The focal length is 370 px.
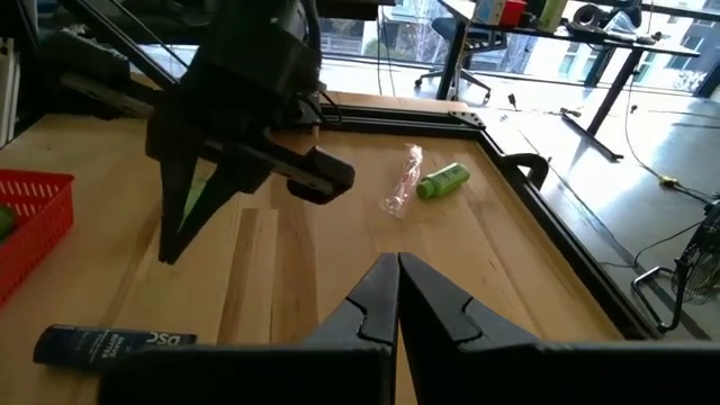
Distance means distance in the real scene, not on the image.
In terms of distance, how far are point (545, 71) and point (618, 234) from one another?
2.336 m

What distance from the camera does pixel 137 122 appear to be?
0.576m

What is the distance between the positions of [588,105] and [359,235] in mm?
3975

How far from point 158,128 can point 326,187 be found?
0.110 meters

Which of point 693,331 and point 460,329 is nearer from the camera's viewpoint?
point 460,329

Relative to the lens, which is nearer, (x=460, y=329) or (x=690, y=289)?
(x=460, y=329)

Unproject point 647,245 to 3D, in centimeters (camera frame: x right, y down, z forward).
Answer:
(153.1, 24.2, 196.9)

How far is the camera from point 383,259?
0.099 meters

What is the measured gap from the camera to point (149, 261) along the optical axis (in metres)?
0.369

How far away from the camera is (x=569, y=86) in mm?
3862

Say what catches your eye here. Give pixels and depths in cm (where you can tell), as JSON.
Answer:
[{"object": "clear-wrapped toothbrush", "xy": [402, 185]}, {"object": "dark navy tube", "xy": [113, 340], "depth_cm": 28.1}]

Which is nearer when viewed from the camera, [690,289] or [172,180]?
[172,180]

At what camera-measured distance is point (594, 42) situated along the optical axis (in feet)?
7.632

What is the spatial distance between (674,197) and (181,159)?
3133 millimetres

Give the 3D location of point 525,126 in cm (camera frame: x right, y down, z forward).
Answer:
(135.2, -64.1, 309.6)

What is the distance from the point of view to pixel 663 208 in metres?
2.306

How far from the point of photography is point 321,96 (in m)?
0.718

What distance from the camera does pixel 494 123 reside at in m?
3.058
